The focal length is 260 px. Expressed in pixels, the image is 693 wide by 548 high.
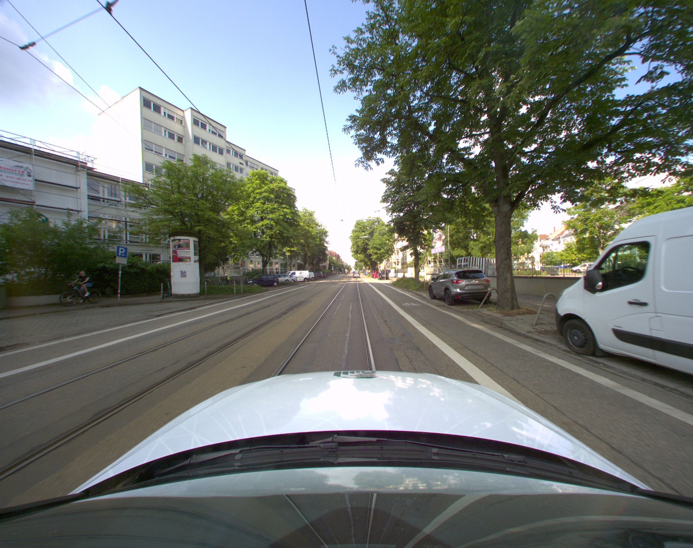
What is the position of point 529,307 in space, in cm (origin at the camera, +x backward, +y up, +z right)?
(-619, -81, 426)

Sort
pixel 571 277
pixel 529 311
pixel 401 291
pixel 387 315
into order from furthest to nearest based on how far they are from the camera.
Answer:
pixel 401 291, pixel 387 315, pixel 529 311, pixel 571 277

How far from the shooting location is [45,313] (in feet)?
35.6

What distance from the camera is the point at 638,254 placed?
12.5 feet

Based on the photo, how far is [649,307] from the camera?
3652 millimetres

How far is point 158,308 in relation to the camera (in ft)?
43.3

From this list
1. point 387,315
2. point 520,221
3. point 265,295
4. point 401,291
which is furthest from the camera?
point 520,221

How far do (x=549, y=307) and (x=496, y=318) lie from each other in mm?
2818

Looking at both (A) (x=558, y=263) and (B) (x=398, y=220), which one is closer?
(A) (x=558, y=263)

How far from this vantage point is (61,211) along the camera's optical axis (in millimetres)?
22331

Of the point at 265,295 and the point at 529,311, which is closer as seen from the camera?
the point at 529,311

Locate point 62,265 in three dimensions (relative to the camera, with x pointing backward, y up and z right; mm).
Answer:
(-13429, 360, -14943)

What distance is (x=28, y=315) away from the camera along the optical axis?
1028 cm

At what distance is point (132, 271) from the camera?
18.6 metres

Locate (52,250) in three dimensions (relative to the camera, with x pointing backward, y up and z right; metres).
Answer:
(-13.50, 1.11, -15.55)

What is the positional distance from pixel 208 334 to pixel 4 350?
14.2ft

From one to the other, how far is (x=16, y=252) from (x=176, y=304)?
6904 mm

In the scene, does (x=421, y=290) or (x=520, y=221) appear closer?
(x=421, y=290)

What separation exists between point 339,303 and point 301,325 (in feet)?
18.3

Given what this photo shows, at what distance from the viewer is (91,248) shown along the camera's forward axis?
1363 centimetres

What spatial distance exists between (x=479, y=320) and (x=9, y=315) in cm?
1824

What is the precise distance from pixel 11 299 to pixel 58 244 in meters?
3.02

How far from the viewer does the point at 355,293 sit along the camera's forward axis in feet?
63.3
